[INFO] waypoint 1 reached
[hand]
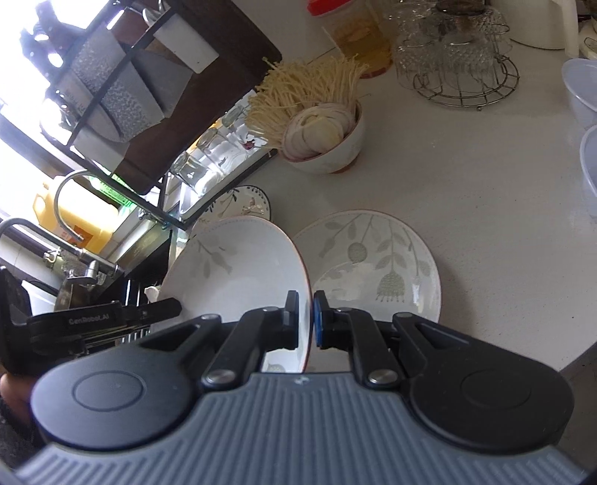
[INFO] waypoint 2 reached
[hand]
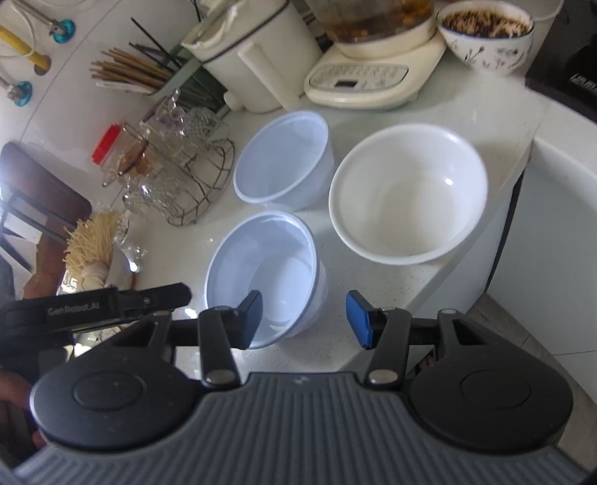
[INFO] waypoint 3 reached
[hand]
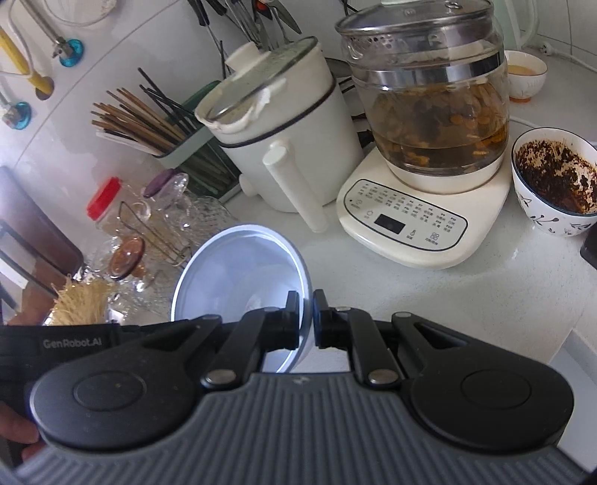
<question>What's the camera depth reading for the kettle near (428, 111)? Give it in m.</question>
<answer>Approximately 0.193 m.</answer>
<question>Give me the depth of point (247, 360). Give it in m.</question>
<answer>0.064 m, roughly.</answer>
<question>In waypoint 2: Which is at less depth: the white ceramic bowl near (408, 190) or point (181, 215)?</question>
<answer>The white ceramic bowl near (408, 190) is closer.</answer>
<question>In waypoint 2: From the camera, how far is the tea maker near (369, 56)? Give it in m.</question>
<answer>It's 0.281 m away.</answer>
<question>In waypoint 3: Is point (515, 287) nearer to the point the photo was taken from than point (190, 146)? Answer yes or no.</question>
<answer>Yes.</answer>
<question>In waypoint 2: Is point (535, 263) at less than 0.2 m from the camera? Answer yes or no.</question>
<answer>No.</answer>
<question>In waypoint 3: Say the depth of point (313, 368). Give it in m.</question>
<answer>0.240 m from the camera.</answer>
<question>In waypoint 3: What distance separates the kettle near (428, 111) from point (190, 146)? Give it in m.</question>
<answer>About 0.339 m, straight-line.</answer>
